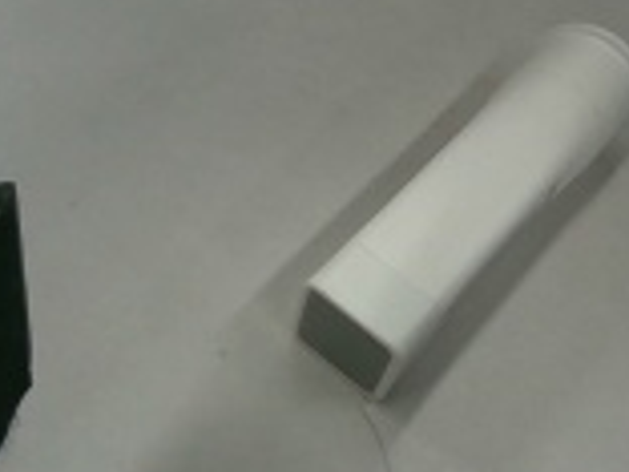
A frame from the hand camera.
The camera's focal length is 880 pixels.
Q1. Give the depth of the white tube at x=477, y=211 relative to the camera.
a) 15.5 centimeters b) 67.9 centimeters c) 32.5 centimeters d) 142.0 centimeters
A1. a

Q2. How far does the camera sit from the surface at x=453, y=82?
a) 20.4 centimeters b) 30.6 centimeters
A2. a

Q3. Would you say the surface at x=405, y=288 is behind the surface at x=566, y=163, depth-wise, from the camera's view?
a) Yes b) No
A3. b

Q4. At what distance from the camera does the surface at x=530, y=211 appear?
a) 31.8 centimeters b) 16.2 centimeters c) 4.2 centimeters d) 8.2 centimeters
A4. b

